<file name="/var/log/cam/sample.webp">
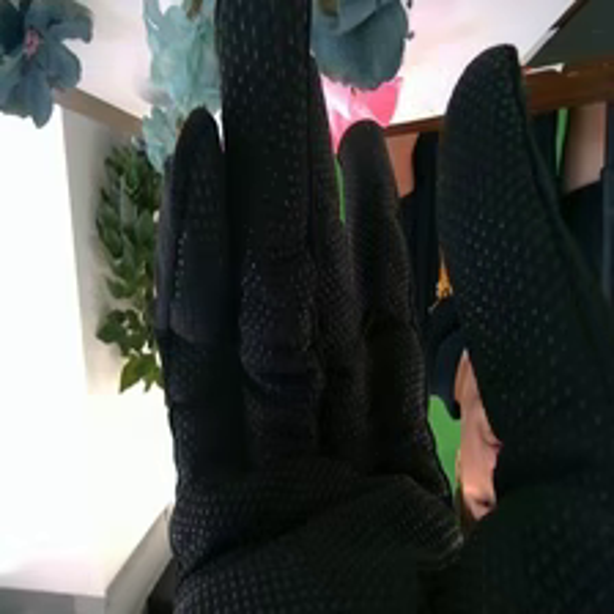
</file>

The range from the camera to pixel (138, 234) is 269 cm.
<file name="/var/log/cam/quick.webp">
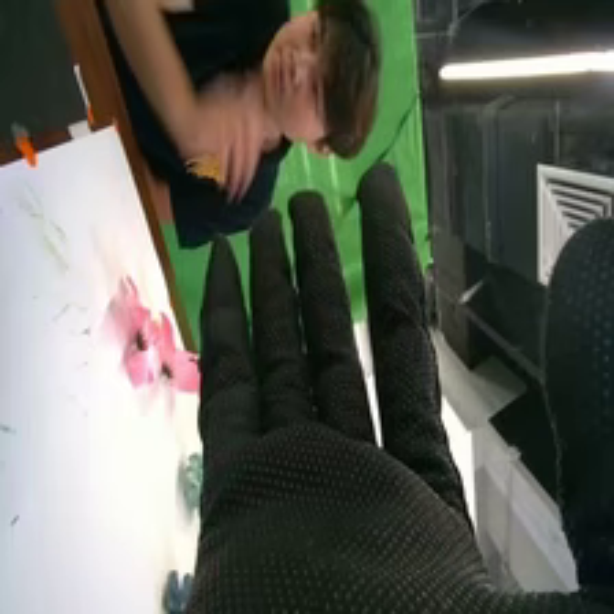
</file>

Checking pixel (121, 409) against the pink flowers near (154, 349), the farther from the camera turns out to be the pink flowers near (154, 349).
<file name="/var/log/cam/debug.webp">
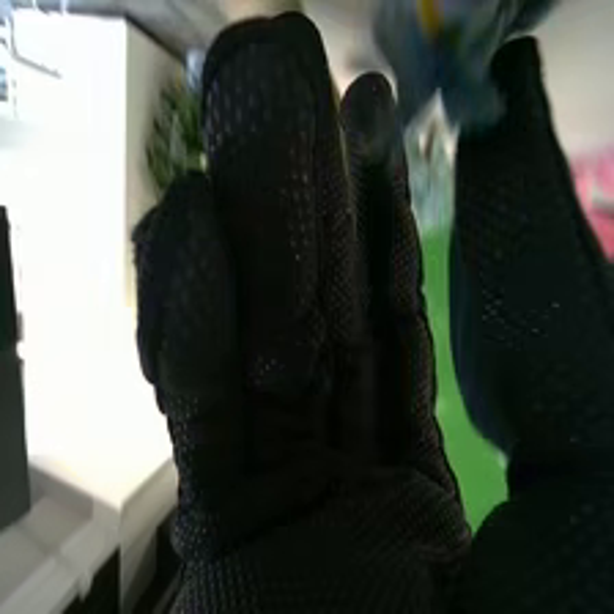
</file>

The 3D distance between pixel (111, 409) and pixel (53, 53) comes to 166 cm.
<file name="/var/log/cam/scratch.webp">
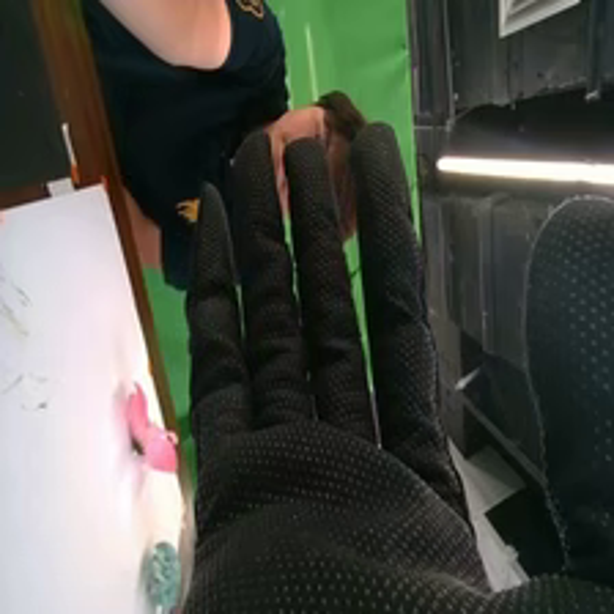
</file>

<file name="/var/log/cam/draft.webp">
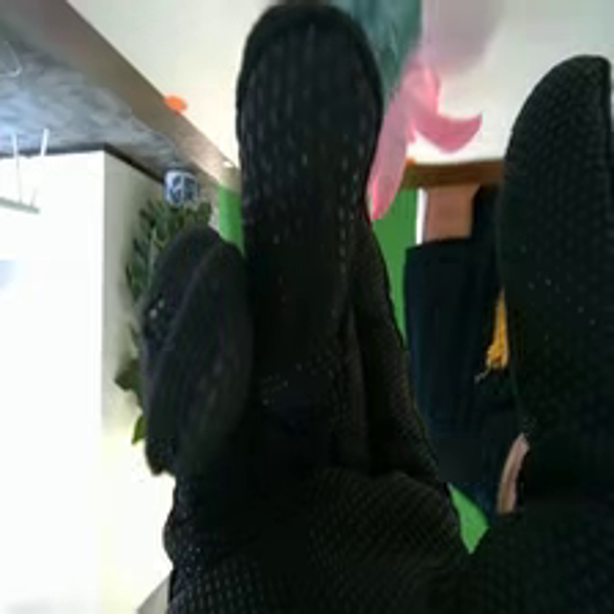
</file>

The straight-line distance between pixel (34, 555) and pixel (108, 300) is 128 cm.
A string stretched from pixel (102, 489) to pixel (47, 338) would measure 81 cm.
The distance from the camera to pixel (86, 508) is 243 cm.
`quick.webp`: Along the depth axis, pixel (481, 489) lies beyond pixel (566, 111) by 137 cm.
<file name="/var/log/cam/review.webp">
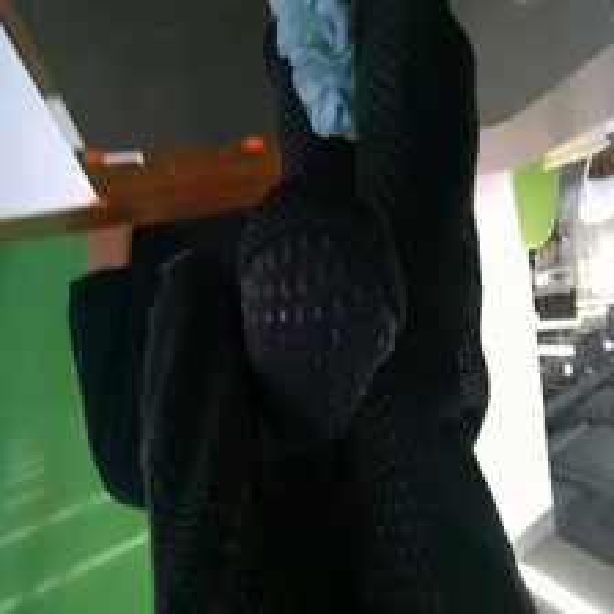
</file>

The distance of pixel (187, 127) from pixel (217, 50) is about 6 cm.
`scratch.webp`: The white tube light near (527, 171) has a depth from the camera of 181 cm.
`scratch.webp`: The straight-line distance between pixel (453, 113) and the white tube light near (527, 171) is 79 cm.
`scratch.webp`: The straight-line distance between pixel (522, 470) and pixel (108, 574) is 373 cm.
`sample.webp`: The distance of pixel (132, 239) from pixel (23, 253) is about 77 cm.
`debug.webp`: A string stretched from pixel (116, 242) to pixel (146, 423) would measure 91 cm.
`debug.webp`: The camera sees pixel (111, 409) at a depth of 263 cm.
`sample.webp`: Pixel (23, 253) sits 241 cm from the camera.
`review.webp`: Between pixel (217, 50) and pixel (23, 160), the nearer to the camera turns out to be pixel (217, 50).
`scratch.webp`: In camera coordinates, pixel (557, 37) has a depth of 170 cm.
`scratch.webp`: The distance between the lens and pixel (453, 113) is 248 cm.
